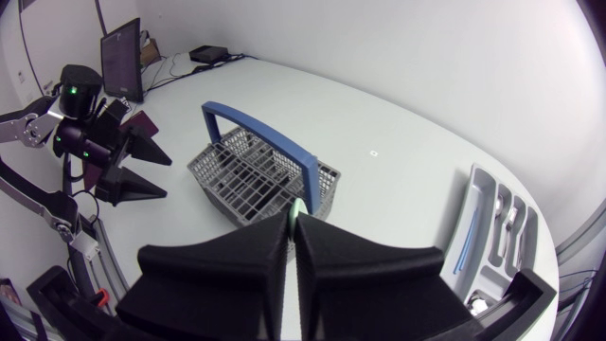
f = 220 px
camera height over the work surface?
37.4 cm

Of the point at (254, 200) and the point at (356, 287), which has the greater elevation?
The point at (356, 287)

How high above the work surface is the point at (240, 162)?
11.8 cm

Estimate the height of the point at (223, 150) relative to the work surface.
11.9 cm

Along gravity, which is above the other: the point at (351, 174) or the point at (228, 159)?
The point at (228, 159)

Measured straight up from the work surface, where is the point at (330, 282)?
32.9 cm

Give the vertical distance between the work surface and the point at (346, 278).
32.9 cm

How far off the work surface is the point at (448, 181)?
0.0 cm

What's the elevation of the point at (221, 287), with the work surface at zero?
32.8 cm

